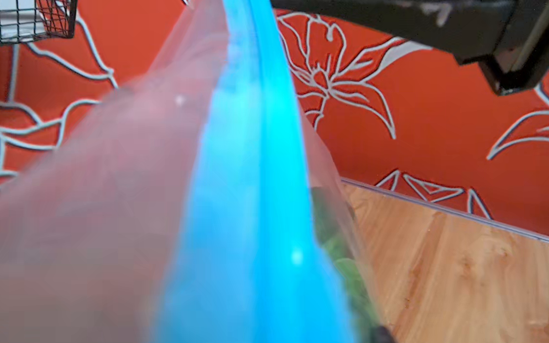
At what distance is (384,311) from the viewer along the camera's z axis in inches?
14.22

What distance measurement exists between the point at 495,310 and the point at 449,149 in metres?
0.280

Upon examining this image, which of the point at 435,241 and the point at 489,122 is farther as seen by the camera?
the point at 489,122

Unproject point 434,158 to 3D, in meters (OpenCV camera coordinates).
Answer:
(0.295, -0.022, 0.569)

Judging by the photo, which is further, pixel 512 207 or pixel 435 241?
pixel 512 207

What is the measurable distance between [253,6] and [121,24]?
1.704 ft

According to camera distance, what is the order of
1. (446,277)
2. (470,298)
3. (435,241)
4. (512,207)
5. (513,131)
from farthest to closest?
(512,207) > (513,131) > (435,241) > (446,277) > (470,298)

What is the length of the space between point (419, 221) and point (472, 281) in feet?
0.386

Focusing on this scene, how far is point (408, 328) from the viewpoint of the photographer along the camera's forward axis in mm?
341

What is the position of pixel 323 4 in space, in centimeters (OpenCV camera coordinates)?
(1.5, -4.7, 9.4)

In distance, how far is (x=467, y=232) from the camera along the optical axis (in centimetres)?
45.4

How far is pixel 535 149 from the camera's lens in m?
0.468

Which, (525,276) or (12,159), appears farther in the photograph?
(12,159)

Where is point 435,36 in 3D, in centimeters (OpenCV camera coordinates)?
(4.7, -3.7, 9.0)

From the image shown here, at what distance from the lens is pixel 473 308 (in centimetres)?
35.1

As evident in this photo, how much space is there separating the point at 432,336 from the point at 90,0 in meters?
0.594

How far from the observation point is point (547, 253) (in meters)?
0.403

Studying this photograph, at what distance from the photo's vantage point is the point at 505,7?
0.077 m

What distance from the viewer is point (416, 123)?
563mm

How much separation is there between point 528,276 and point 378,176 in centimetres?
31.3

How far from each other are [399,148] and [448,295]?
0.295m

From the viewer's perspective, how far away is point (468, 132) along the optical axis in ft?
1.695

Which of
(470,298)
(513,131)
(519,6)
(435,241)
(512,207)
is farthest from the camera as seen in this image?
(512,207)
